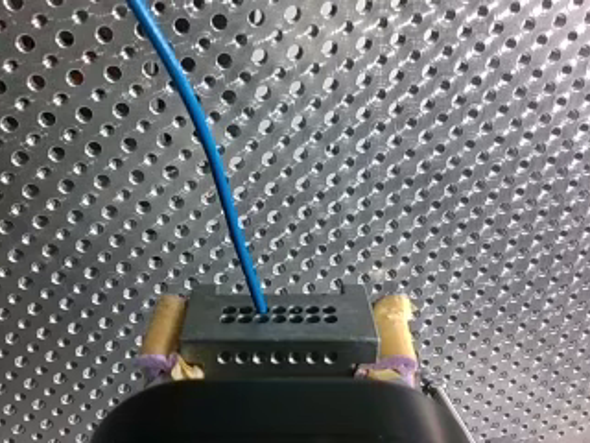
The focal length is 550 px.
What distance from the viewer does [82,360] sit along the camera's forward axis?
376 mm

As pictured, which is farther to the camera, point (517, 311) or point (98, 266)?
point (517, 311)

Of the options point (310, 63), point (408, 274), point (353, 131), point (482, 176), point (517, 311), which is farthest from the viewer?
point (517, 311)

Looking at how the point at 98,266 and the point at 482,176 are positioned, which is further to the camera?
the point at 482,176

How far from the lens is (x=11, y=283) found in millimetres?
340

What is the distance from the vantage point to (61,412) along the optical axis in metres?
0.394

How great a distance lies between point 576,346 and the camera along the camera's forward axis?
47.1 centimetres

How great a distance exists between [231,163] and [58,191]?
103 mm

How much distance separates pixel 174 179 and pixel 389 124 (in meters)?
0.136

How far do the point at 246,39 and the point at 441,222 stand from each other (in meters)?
0.181

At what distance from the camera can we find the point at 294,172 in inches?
13.63

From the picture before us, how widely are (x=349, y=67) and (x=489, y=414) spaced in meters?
0.334

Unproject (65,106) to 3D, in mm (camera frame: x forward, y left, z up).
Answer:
(301, 125, 63)

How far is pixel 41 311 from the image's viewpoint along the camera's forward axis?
1.160 ft

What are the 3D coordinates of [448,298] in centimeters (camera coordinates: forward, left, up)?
(41.9, -11.5, -5.7)

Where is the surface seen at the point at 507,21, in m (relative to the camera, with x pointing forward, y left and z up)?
(0.332, -0.123, 0.116)

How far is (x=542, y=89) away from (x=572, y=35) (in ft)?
0.111

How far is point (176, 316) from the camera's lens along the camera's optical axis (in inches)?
4.93

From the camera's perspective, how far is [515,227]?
401 mm

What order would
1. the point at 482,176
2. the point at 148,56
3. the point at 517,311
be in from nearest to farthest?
the point at 148,56
the point at 482,176
the point at 517,311

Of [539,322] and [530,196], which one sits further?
[539,322]

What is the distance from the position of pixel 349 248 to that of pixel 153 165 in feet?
0.467

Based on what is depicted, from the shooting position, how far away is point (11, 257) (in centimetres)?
33.5
